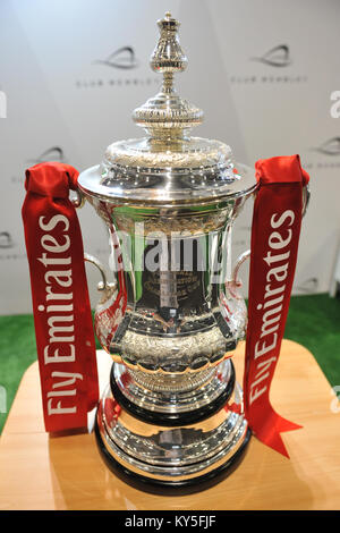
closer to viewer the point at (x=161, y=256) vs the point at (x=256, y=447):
the point at (x=161, y=256)
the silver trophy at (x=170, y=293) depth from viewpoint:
68.0 cm
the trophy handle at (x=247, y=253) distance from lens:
74.2 cm
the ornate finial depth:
65.9 cm
